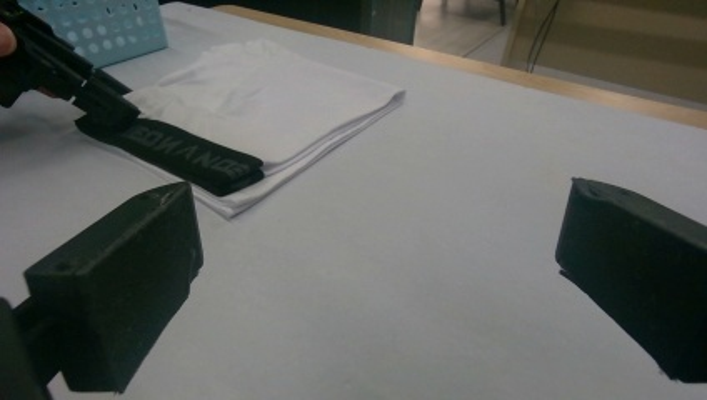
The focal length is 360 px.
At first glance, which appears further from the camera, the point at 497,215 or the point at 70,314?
the point at 497,215

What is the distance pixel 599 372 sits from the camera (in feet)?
0.521

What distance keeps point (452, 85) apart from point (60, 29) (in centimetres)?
40.5

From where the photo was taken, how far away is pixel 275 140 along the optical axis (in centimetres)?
29.1

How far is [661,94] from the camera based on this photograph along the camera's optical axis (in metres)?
1.252

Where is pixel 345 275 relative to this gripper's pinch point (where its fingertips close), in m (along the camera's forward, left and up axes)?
(0.087, 0.013, -0.035)

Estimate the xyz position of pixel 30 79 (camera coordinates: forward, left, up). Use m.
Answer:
(0.244, 0.218, 0.082)

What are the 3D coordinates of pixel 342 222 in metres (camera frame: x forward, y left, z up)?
(0.230, 0.007, -0.014)

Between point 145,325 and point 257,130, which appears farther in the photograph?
point 257,130

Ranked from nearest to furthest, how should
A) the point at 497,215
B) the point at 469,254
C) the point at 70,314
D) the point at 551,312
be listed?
the point at 70,314
the point at 551,312
the point at 469,254
the point at 497,215

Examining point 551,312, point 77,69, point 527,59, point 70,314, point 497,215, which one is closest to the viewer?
point 70,314

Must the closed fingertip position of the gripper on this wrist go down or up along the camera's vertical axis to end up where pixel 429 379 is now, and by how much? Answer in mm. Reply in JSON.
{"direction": "down", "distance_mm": 71}

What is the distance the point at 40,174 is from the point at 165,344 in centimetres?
18.9

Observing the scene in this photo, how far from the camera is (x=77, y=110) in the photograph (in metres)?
0.333

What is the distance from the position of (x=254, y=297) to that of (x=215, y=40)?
1.375 feet

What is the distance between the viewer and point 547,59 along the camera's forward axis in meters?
1.365

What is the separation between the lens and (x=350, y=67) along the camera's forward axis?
42.5cm

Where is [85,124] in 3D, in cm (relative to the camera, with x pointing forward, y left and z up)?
(28.9, 21.5, 6.1)

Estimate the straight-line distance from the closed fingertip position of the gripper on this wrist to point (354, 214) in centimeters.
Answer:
12.4

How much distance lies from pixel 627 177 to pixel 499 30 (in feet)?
10.298

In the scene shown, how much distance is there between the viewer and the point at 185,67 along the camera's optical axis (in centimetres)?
40.6

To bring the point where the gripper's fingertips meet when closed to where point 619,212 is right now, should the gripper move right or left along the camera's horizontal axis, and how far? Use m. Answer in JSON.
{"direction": "right", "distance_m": 0.044}

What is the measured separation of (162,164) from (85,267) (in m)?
0.234

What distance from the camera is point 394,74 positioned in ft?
1.358

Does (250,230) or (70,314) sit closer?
(70,314)

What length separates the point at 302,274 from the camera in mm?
199

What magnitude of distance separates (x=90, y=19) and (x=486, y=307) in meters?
0.466
